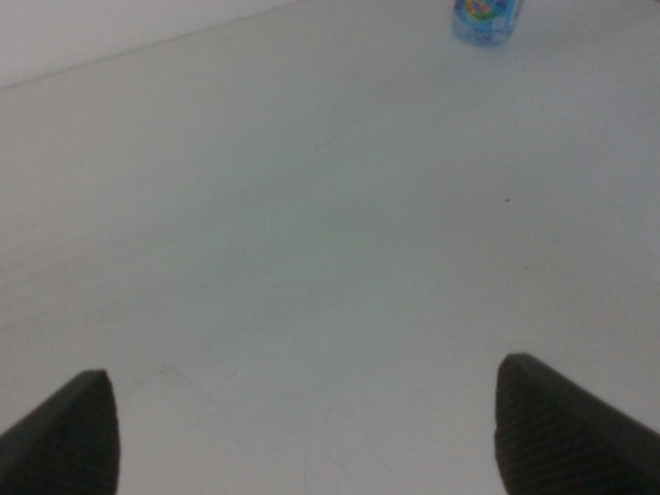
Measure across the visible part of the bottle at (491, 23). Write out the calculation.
Real size ≈ 6.0 cm
Edges: (453, 23), (514, 23)
Size in the image = 514 − 453 = 61 px
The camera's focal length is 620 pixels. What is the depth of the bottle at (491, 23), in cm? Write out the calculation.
Depth = focal length × real size / size in the image = 620 × 6.0 / 61 = 61.0 cm
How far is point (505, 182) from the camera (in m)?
0.511
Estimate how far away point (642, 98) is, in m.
0.576
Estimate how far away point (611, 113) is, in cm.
56.3
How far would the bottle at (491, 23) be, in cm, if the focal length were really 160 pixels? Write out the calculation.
Depth = focal length × real size / size in the image = 160 × 6.0 / 61 = 15.7 cm
